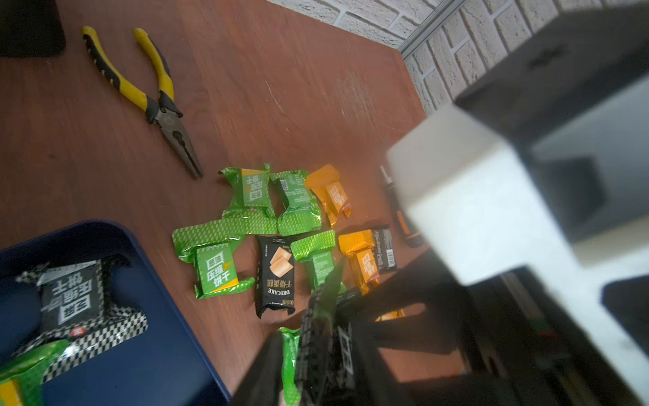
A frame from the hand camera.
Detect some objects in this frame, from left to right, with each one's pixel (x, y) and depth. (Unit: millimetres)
- yellow black pliers: [165, 112], 241 mm
- blue tray: [166, 364], 194 mm
- green snack packet: [250, 202], 259 mm
- green snack packet: [302, 214], 299 mm
- green snack packet: [314, 250], 296 mm
- orange snack packet: [324, 182], 339 mm

